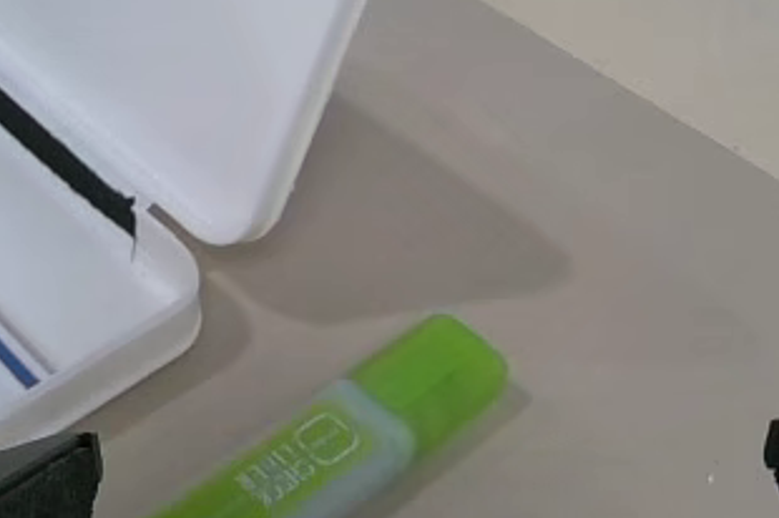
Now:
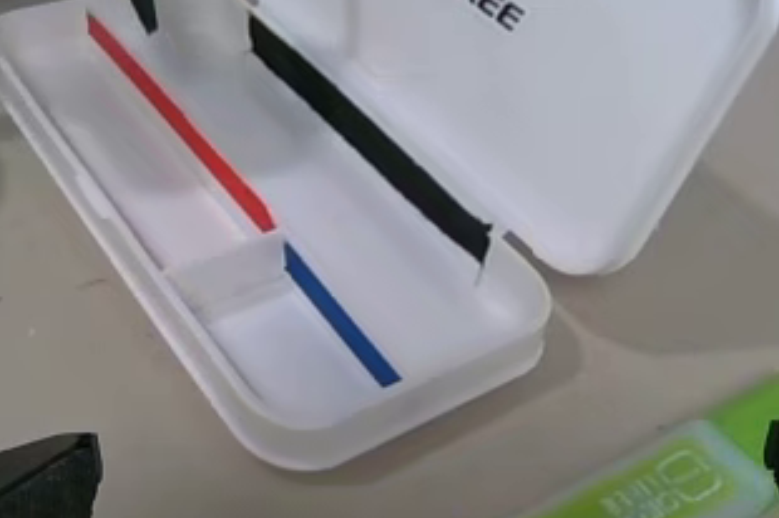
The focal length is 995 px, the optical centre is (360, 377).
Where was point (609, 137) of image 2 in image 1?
[230, 95]
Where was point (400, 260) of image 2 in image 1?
[41, 240]
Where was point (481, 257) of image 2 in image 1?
[132, 232]
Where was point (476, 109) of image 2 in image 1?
[107, 71]
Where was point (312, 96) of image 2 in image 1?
out of view
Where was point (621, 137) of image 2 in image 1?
[241, 94]
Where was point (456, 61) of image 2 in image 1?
[82, 21]
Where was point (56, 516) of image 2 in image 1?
on the gripper
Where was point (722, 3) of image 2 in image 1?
out of view
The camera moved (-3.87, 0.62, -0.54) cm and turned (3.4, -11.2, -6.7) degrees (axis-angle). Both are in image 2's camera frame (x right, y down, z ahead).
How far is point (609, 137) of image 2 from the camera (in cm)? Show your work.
In image 1: (230, 95)
Lens distortion: small
Without the rotation = (230, 95) rotated by (-3.4, 11.2, 6.7) degrees = (455, 157)
Shift in x = 455 - 609 = -154 px
Pixels from centre = 455 - 360 = 95 px
Depth = (focal length * move right - pixels from centre * move ahead) / shift = (995 * (-3.87) - 95 * (-0.54)) / (-154) = (-3850.65 - (-51.3)) / (-154) = -3799.35 / (-154) = 24.7 cm
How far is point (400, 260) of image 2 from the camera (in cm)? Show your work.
In image 1: (41, 240)
Lens distortion: small
Without the rotation = (41, 240) rotated by (-3.4, 11.2, 6.7) degrees = (260, 281)
Shift in x = 260 - 400 = -140 px
Pixels from centre = 260 - 360 = -100 px
Depth = (focal length * move right - pixels from centre * move ahead) / shift = (995 * (-3.87) - (-100) * (-0.54)) / (-140) = (-3850.65 - 54) / (-140) = -3904.65 / (-140) = 27.9 cm
